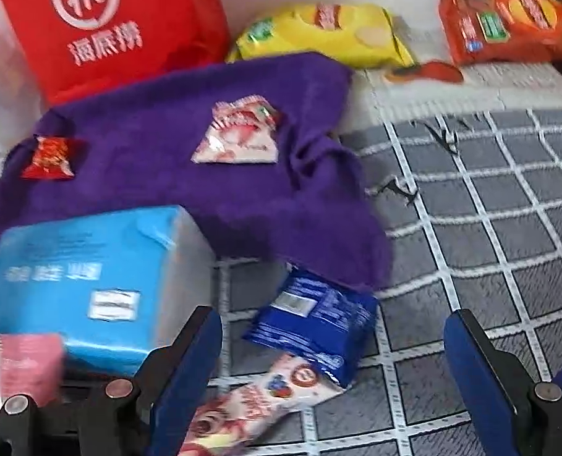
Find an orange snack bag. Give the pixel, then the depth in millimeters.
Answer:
[510,26], 327 millimeters

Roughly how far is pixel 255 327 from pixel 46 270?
0.12 metres

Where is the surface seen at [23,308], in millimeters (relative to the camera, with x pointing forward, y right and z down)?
(176, -146, 45)

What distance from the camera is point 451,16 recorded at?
1.180 feet

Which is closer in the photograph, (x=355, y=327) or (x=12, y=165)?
(x=355, y=327)

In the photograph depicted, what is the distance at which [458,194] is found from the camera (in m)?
0.23

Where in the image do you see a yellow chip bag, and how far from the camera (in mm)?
(325, 36), 356 mm

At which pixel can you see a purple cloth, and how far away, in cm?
(214, 172), 29.1 cm

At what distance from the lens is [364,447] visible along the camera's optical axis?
6.16 inches

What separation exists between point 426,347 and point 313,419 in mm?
68

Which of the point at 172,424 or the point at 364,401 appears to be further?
the point at 364,401

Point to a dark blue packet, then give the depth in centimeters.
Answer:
(316,314), 18.9 centimeters

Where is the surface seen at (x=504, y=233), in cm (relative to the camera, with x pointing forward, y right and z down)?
(20.9, 13.8, 0.5)

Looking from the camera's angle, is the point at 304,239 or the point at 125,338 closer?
the point at 125,338

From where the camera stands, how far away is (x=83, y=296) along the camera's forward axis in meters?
0.17

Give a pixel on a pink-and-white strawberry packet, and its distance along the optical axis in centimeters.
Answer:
(242, 133), 29.5 centimeters

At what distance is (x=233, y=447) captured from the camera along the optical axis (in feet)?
0.50

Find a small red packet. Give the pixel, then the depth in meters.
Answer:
[51, 157], 0.334 meters

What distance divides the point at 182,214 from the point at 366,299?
0.355 ft

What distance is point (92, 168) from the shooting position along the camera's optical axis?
0.34m

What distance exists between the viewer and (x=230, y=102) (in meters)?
0.35

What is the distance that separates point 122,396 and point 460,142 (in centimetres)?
27.6

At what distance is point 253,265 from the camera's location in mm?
236
